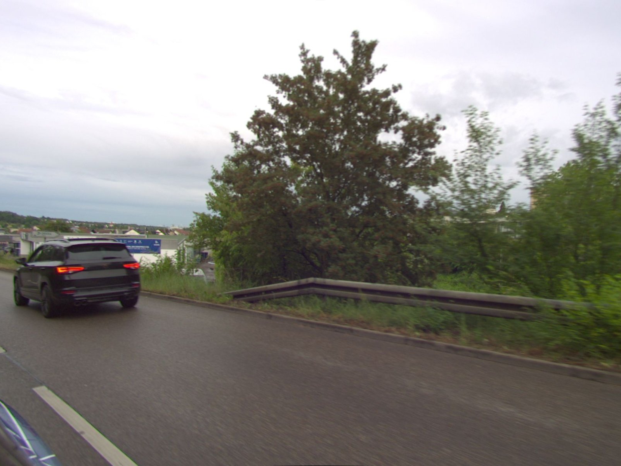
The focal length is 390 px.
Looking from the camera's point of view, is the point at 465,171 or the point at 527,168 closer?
the point at 527,168

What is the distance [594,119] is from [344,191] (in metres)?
6.38

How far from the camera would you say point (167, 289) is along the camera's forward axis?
7966 millimetres

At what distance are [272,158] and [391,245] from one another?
3837 mm

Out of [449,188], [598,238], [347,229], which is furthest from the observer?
[347,229]

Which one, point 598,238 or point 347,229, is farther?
point 347,229

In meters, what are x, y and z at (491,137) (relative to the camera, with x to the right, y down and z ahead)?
(3.02, -1.55, 6.38)

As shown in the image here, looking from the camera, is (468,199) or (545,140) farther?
(468,199)

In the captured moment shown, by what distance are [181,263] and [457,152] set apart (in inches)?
368

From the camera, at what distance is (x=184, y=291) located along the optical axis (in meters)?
10.4

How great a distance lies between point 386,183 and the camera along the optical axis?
9867 mm

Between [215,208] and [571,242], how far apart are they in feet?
49.6

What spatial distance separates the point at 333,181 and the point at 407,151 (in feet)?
7.90

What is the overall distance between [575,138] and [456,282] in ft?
11.0

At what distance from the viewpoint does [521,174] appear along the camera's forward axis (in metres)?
6.30

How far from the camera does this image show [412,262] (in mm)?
10200

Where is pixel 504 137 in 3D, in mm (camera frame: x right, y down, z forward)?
(3170, -1509, 6219)

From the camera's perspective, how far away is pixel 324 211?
9039 mm

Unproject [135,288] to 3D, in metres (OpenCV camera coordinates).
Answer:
(-3.28, 1.01, 7.37)

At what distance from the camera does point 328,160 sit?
10.2 meters

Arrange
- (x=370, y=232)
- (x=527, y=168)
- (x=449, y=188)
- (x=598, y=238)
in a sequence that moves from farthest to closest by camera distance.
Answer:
(x=370, y=232) → (x=449, y=188) → (x=527, y=168) → (x=598, y=238)

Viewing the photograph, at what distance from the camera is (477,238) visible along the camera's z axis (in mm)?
6823

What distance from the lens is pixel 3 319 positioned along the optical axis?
807cm
